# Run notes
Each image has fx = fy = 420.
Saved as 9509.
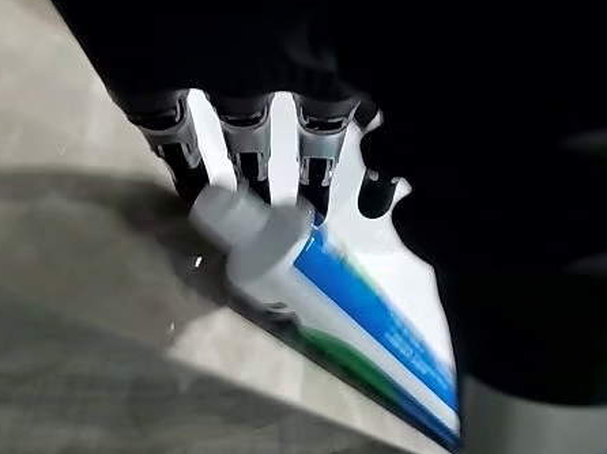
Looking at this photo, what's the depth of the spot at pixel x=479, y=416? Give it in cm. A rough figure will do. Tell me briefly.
8 cm, roughly.
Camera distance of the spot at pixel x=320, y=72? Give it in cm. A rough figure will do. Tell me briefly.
The camera is 8 cm from the spot at pixel x=320, y=72.
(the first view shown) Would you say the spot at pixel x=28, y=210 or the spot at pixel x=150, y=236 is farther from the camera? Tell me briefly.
The more distant is the spot at pixel x=150, y=236.
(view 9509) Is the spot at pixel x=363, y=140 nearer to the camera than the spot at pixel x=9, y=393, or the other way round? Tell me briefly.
The spot at pixel x=363, y=140 is closest.
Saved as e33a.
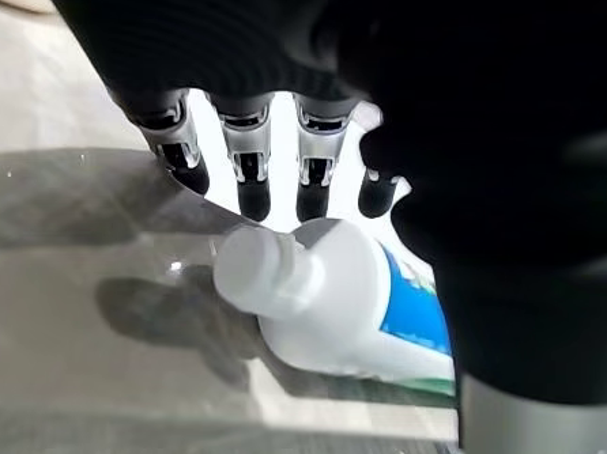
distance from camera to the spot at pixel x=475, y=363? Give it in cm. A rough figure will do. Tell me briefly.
7 cm or so.
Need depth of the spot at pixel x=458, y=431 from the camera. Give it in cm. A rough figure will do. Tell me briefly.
The spot at pixel x=458, y=431 sits about 9 cm away.
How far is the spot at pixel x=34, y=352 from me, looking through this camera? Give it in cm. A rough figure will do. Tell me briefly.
The camera is 11 cm from the spot at pixel x=34, y=352.
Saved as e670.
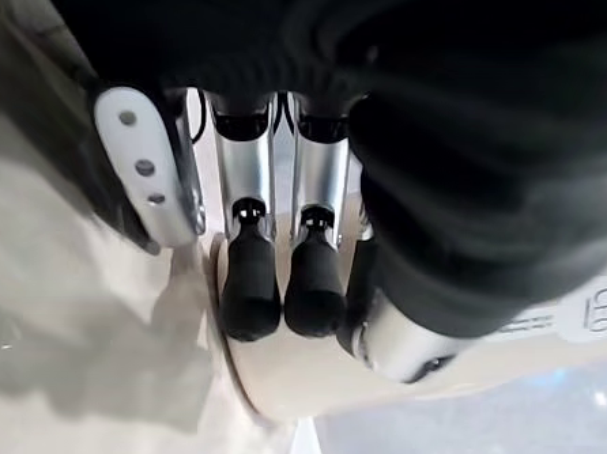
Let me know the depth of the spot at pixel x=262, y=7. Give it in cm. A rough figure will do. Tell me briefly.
I'd say 6 cm.
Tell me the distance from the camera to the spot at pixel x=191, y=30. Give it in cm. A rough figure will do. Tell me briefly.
Around 7 cm.
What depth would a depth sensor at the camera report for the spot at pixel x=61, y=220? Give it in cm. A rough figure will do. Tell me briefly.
Estimated at 9 cm.
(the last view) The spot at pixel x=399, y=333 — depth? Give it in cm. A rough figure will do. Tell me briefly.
Around 9 cm.
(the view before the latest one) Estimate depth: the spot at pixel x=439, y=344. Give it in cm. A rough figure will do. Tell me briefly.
18 cm.
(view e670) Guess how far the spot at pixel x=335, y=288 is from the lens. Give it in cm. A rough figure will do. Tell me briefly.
About 12 cm from the camera.
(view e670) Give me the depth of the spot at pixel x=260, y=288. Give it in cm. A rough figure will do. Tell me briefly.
Around 12 cm.
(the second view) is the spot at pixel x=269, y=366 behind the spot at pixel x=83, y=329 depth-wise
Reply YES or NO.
YES.
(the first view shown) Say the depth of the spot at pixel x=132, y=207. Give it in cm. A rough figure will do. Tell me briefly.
17 cm.
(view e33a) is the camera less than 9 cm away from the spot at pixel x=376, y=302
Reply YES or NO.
NO.
